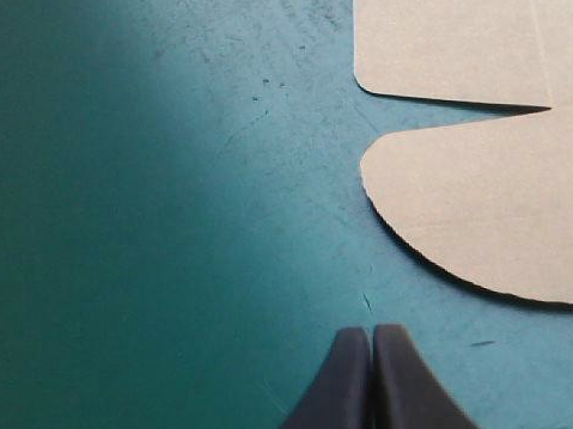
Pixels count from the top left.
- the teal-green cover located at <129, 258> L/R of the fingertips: Left
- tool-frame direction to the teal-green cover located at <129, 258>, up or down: Down
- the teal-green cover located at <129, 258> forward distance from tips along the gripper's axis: 16.7 cm
